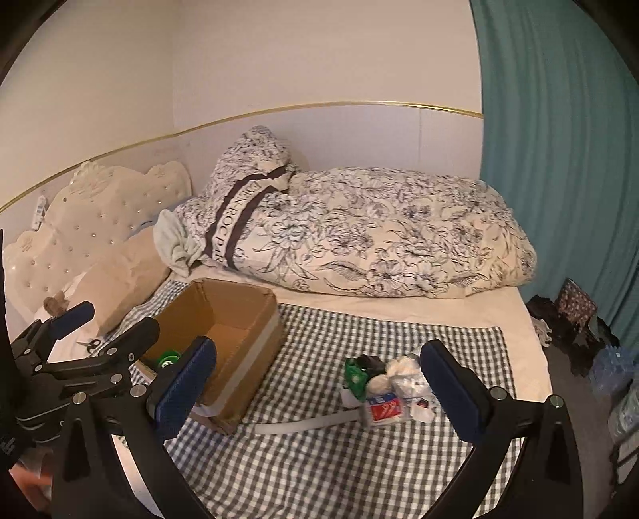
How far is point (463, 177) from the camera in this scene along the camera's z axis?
786mm

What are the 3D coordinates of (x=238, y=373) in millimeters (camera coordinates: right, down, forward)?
(-132, 173, 363)

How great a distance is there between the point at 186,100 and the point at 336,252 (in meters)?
1.72

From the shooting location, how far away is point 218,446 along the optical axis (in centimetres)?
33.2

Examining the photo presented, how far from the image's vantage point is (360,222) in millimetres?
711

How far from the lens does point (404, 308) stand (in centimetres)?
62.8

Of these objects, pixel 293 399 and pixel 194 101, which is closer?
pixel 293 399

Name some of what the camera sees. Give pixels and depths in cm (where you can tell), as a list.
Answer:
- white strip (304, 425): 37.6 cm
- box (256, 343): 41.9 cm
- cluttered floor (579, 331)

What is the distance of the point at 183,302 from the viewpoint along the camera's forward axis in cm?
50.8

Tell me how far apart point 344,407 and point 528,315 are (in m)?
0.58

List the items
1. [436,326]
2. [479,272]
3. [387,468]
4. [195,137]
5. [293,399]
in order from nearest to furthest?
[387,468] → [293,399] → [436,326] → [479,272] → [195,137]

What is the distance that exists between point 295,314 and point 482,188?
817 mm

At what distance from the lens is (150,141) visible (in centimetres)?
129.7

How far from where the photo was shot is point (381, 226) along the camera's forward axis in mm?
709

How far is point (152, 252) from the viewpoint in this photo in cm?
79.2

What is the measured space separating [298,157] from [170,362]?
1.23 metres

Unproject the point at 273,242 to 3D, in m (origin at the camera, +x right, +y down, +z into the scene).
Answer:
(-0.129, -0.072, 0.689)

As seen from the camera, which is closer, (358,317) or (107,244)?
(358,317)
